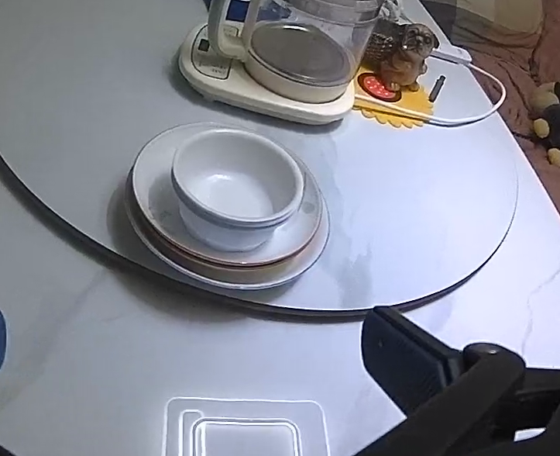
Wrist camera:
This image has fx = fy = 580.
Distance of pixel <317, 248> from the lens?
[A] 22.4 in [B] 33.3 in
A
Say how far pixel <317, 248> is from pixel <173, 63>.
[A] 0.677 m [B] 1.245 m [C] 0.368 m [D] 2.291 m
C
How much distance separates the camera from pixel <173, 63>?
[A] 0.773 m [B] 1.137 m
A
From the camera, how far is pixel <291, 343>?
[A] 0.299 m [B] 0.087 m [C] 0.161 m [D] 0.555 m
D
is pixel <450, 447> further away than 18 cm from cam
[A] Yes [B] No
B
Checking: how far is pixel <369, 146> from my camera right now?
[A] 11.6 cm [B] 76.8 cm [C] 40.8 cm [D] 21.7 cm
B
